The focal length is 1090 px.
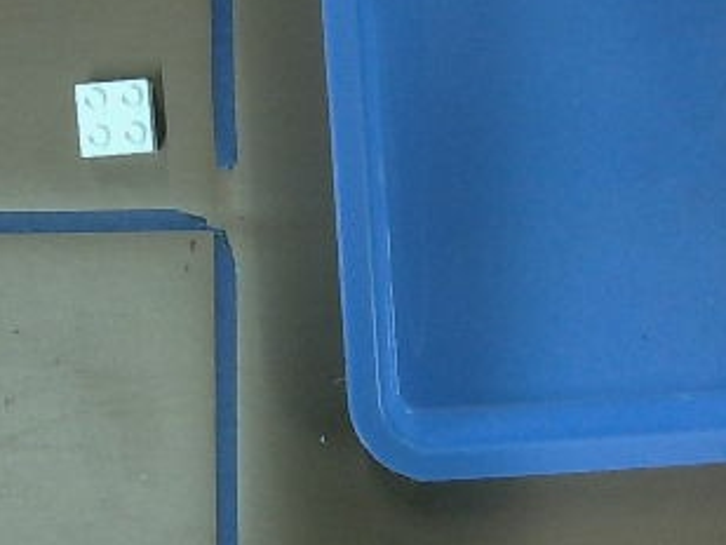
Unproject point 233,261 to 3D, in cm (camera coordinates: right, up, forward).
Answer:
(-5.9, 0.5, 49.5)

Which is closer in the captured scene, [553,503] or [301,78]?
[301,78]

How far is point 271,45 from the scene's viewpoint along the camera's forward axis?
48.6 cm

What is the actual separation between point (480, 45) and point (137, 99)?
15.5cm

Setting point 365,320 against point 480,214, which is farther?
point 480,214

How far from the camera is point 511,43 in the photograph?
0.494m

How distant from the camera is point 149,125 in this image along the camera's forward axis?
18.90 inches

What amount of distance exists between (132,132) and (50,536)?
0.193 metres

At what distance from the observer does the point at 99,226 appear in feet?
1.601

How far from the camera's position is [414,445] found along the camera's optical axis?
0.483 metres

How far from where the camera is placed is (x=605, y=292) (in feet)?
1.676

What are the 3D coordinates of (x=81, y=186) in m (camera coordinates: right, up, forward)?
(-0.128, 0.039, 0.485)

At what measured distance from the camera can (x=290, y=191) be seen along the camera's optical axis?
0.494 m

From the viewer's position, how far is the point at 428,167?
1.630 ft

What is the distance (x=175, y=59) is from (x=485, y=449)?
0.221 meters

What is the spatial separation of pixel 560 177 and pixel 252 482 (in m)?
0.199

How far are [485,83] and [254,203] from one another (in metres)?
0.116

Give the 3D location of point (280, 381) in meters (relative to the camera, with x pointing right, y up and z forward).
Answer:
(-0.038, -0.050, 0.503)

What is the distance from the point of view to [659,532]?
1.728 feet

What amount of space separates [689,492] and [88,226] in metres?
0.304

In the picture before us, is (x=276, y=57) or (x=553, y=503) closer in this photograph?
(x=276, y=57)
